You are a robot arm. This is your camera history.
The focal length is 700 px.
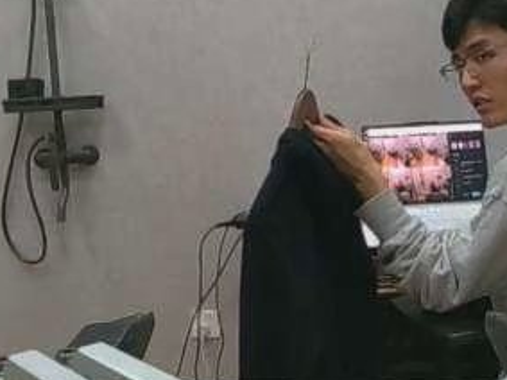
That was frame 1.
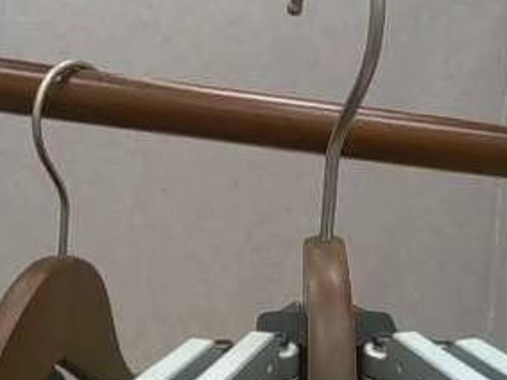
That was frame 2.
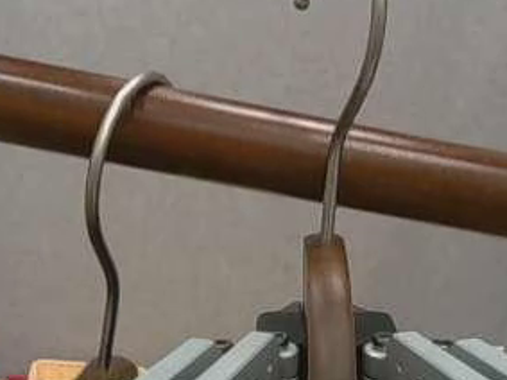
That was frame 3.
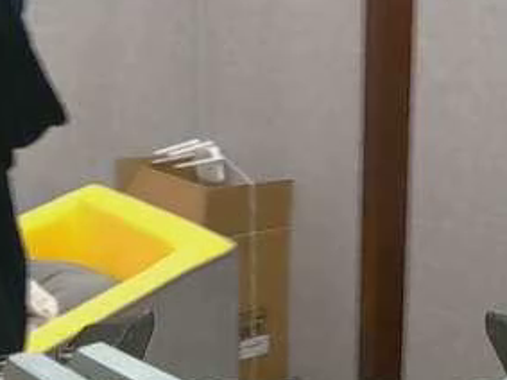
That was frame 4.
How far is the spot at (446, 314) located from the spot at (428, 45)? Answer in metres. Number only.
0.56
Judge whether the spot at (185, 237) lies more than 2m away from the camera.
nope
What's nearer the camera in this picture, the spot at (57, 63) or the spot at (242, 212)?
spot at (242, 212)
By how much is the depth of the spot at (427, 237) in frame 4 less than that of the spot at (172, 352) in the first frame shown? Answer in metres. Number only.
0.75
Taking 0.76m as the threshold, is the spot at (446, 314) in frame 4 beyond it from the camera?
yep
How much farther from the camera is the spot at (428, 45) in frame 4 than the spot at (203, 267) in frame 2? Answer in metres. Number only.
0.51
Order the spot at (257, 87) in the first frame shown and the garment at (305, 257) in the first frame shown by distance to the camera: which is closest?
garment at (305, 257) in the first frame shown
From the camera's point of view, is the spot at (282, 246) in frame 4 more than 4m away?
nope
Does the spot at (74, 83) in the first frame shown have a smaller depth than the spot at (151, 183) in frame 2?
nope
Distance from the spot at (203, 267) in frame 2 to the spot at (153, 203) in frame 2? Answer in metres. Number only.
0.10
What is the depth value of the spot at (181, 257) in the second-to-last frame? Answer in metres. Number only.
1.14
